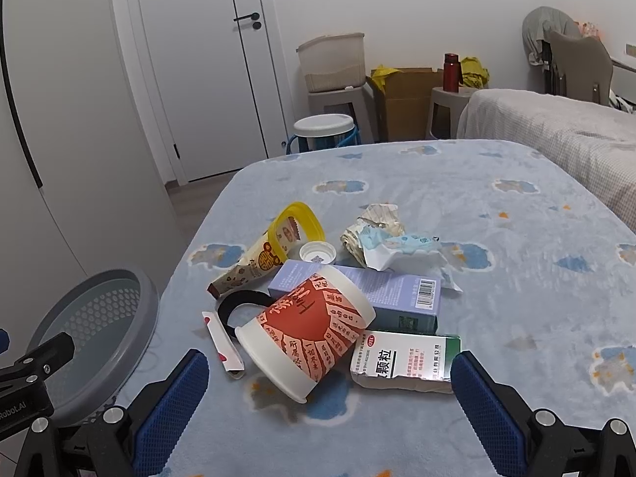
Measure longest side of the red paper cup @ (295, 341).
A) 3.2 in
B) 2.0 in
-> A
I need the width of the red paper cup @ (295, 341).
A) 0.5 in
B) 1.0 in
C) 4.6 in
D) 2.2 in
-> D
which one is more distant the yellow lid @ (298, 210) or the purple box @ (404, 302)
A) the yellow lid
B) the purple box
-> A
Find the distance between the grey basket @ (109, 315) and the purple box @ (404, 302).
A) 11.1 in
B) 18.5 in
-> B
